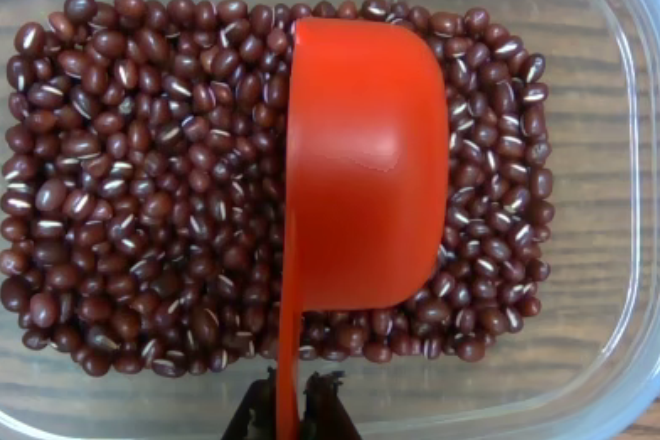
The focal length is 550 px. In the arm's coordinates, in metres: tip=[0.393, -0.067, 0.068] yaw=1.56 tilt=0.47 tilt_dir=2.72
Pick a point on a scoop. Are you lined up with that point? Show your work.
Scoop: at (367, 115)
Where the gripper would land: (274, 354)
Offset right in the picture ≈ 0.009 m
Offset up in the picture ≈ 0.051 m
Picture right, in the arm's axes = (cos(yaw), sin(yaw)) = (cos(1.56), sin(1.56)) = (0.011, 1.000)
Picture up, in the arm's axes = (-sin(yaw), cos(yaw)) = (-1.000, 0.011)
Move = offset right × picture right + offset up × picture up = 0.009 × (0.011, 1.000) + 0.051 × (-1.000, 0.011) = (-0.051, 0.010) m
New position = tip + move = (0.393, -0.067) + (-0.051, 0.010) = (0.342, -0.057) m
Length of the move = √((-0.051)² + 0.010²) = 0.052 m
Lined up (within 0.02 m)? 0.052 ≥ 0.02, so no
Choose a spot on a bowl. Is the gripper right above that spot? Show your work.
Bowl: at (53, 439)
Where the gripper would land: (274, 354)
Offset right in the picture ≈ -0.061 m
Offset up in the picture ≈ -0.032 m
Picture right, in the arm's axes = (cos(yaw), sin(yaw)) = (cos(1.56), sin(1.56)) = (0.011, 1.000)
Picture up, in the arm's axes = (-sin(yaw), cos(yaw)) = (-1.000, 0.011)
Move = offset right × picture right + offset up × picture up = -0.061 × (0.011, 1.000) + (-0.032) × (-1.000, 0.011) = (0.031, -0.061) m
New position = tip + move = (0.393, -0.067) + (0.031, -0.061) = (0.424, -0.128) m
Length of the move = √(0.031² + (-0.061)²) = 0.068 m
Lined up (within 0.02 m)? 0.068 ≥ 0.02, so no
